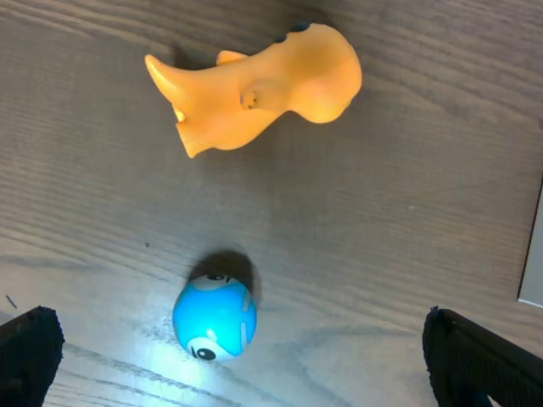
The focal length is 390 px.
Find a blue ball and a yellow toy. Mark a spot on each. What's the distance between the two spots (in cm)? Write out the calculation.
Blue ball: pixel (215, 307), depth ≈ 25.2 cm
Yellow toy: pixel (230, 97), depth ≈ 25.3 cm
Difference across the image ≈ 13.7 cm
Depth difference = 25.3 - 25.2 = 0.1 cm
Straight-line distance = √(difference across the image² + depth difference²) = √(13.7² + 0.1²) = 13.7 cm
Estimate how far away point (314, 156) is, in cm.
31.4
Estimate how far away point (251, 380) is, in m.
0.30
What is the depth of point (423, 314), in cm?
31.0
